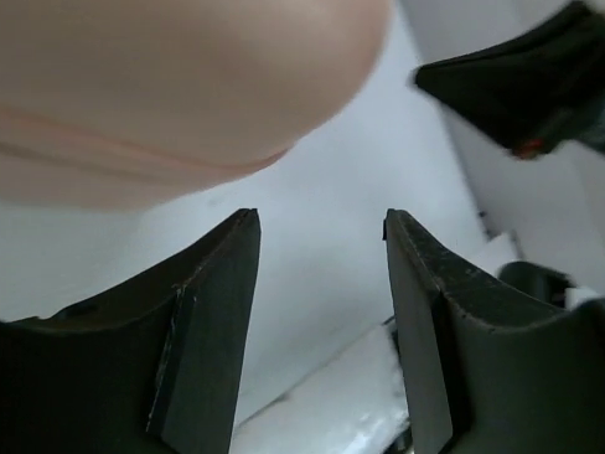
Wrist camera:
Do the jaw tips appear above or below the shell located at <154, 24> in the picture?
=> below
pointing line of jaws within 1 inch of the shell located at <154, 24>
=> no
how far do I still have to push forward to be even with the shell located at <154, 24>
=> about 51 millimeters
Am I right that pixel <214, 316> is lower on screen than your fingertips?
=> yes
